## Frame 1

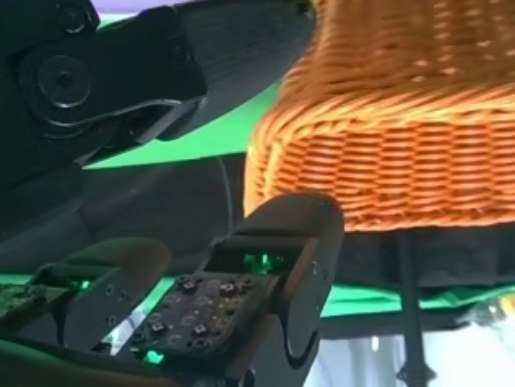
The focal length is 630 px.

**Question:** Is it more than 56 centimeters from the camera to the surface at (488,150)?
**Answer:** no

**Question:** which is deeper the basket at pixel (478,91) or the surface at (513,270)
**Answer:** the surface at (513,270)

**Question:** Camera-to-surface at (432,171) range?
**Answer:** 39.3 centimeters

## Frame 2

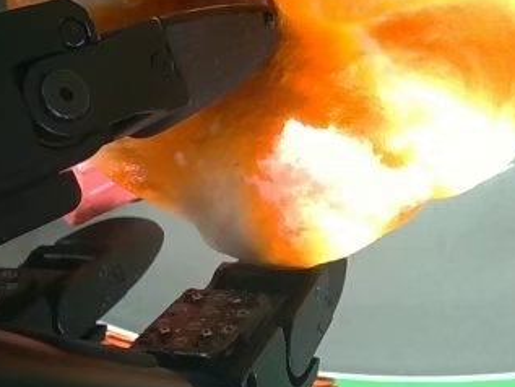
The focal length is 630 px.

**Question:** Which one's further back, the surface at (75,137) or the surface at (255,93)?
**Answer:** the surface at (255,93)

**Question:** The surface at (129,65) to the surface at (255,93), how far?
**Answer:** 2.7 centimeters

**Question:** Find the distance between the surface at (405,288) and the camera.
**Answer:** 22.3 centimeters

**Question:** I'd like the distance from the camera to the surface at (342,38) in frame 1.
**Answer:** 24.5 centimeters

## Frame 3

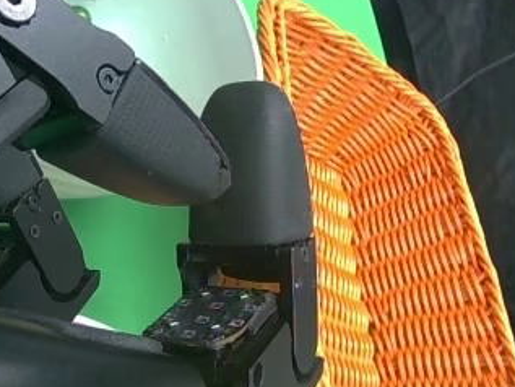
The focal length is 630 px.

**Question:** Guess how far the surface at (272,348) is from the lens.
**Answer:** 14.0 centimeters

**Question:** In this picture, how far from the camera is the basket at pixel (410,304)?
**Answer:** 42.9 centimeters

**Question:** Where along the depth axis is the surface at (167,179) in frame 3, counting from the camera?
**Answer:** 12.8 centimeters

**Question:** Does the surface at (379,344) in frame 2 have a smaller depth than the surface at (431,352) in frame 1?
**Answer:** yes

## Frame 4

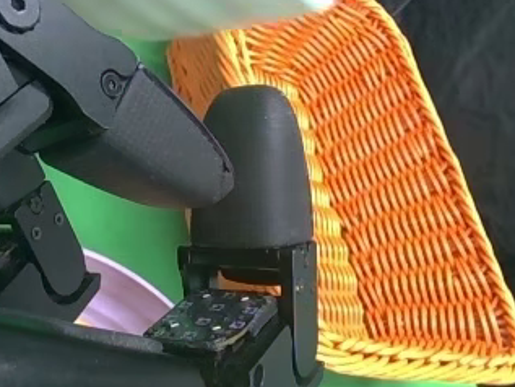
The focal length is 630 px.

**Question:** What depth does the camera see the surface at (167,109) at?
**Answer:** 12.4 centimeters

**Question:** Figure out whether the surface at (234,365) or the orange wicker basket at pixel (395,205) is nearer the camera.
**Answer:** the surface at (234,365)

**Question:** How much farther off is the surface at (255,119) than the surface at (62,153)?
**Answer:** 5.0 centimeters

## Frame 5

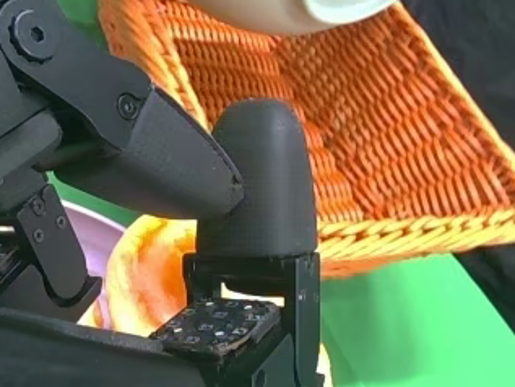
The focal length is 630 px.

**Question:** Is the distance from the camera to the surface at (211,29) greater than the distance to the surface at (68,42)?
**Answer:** yes

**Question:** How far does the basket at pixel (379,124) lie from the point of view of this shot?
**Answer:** 41.2 centimeters

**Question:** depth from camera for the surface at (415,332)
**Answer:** 38.7 centimeters

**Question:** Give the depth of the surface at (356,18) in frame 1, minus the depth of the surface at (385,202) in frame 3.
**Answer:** -22.1 centimeters

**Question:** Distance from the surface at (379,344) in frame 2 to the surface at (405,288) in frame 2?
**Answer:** 2.1 centimeters

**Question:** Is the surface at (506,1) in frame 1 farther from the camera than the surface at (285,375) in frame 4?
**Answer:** yes

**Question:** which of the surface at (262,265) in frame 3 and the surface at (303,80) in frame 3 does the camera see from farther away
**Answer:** the surface at (303,80) in frame 3

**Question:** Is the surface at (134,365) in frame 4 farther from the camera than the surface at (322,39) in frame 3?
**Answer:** no

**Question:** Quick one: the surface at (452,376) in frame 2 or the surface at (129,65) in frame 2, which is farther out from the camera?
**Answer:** the surface at (452,376) in frame 2

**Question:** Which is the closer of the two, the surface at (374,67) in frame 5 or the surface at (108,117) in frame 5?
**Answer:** the surface at (108,117) in frame 5

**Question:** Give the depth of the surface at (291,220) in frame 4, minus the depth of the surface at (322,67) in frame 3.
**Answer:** -27.0 centimeters

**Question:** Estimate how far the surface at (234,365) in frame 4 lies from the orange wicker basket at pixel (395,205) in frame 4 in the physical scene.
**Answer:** 31.2 centimeters

